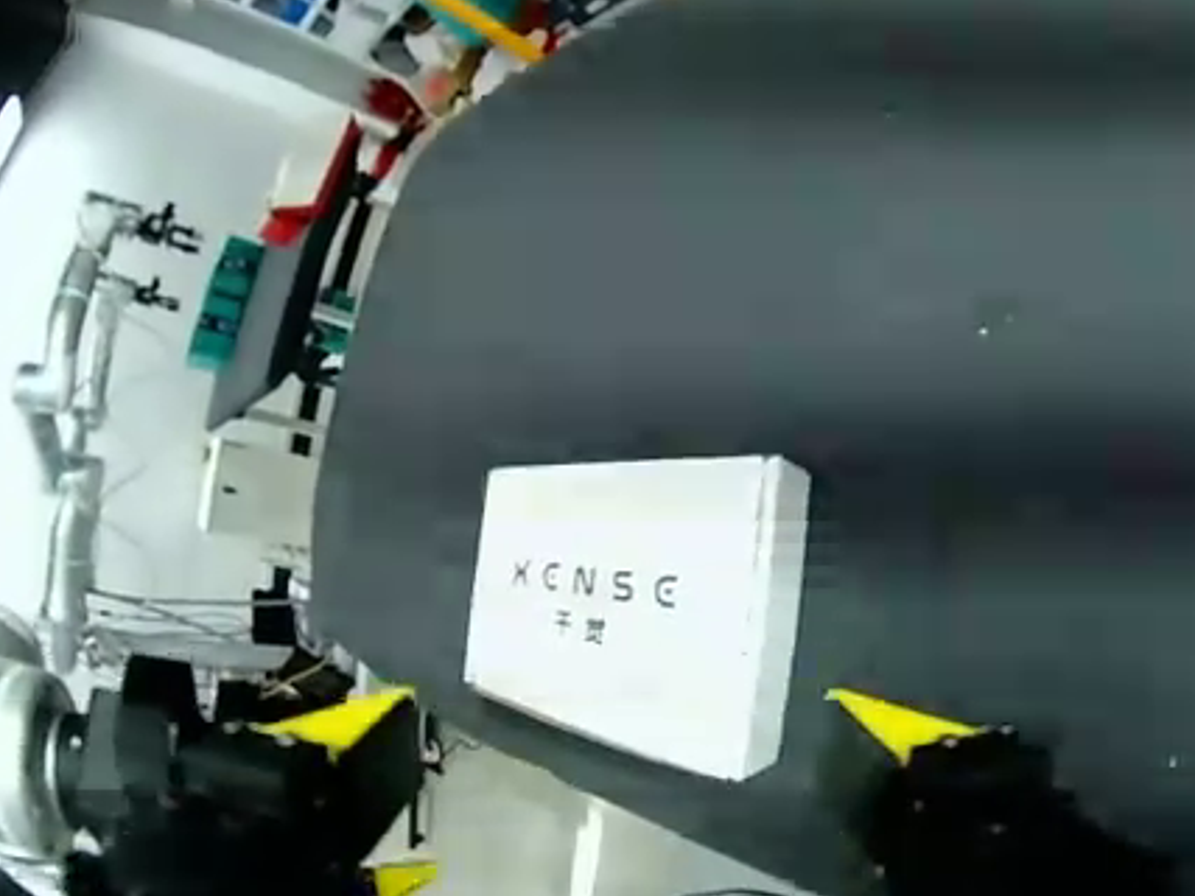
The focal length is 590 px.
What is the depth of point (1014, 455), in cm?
20.8
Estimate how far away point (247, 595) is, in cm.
269.8
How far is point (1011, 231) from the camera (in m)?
0.217
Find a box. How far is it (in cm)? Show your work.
Pixel: (645, 597)
Edge pixels: (618, 748), (652, 459)
Apparent span = sqrt((652 - 618)**2 + (748 - 459)**2) = 291 px
Real span ~ 15.0 cm
Distance from the camera = focal length * real span / apparent span = 590 * 15.0 / 291 = 30.4 cm
